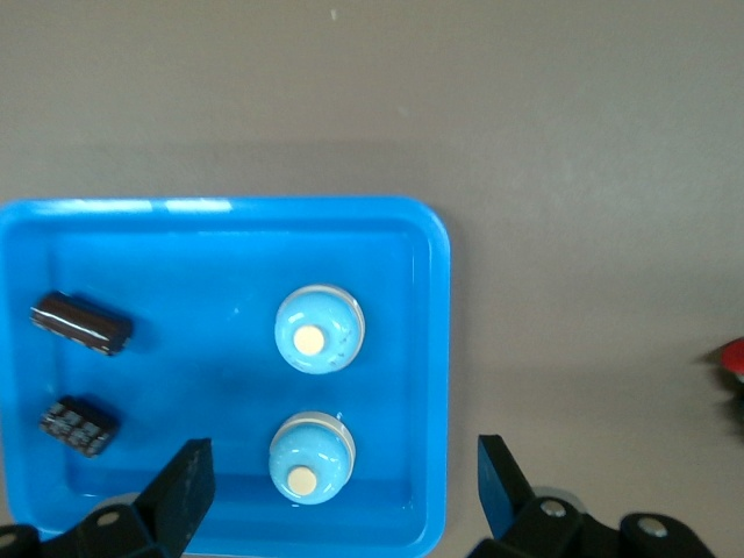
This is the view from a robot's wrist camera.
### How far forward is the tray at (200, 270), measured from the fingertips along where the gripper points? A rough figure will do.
Estimated 18 cm.

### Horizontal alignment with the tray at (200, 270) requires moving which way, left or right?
I'd say left.

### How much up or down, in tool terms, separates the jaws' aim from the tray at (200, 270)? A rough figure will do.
Estimate: 5 cm up.

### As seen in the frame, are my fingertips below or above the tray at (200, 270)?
In the frame, the fingertips are below the tray at (200, 270).

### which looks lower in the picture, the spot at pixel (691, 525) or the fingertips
In the picture, the spot at pixel (691, 525) appears lower than the fingertips.

